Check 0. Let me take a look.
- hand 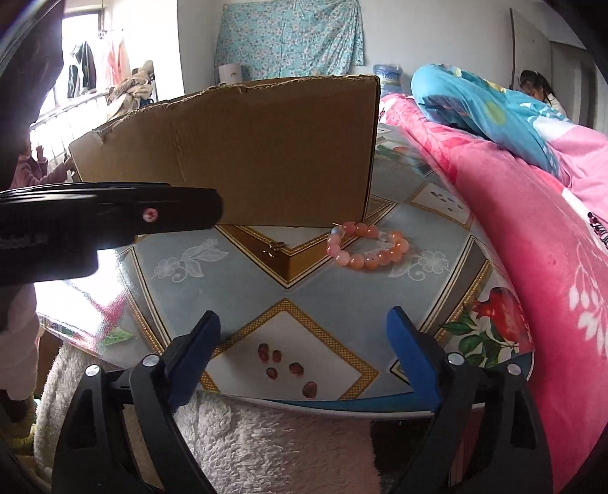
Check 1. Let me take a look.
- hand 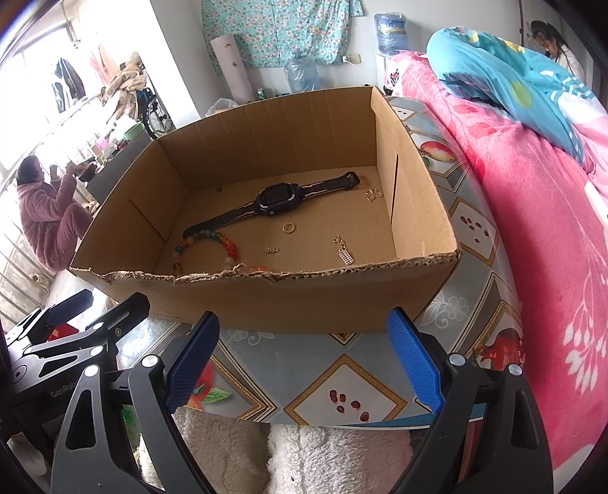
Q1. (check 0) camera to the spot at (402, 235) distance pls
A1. ~16.9 centimeters.

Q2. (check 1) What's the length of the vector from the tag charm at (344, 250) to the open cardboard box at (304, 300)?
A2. ~11.7 centimeters.

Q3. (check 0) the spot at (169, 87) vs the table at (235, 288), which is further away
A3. The spot at (169, 87).

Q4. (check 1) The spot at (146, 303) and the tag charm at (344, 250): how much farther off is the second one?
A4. ~9.5 centimeters.

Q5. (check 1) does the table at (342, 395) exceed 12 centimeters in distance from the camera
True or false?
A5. True.

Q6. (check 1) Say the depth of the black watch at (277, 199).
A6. ~26.4 centimeters.

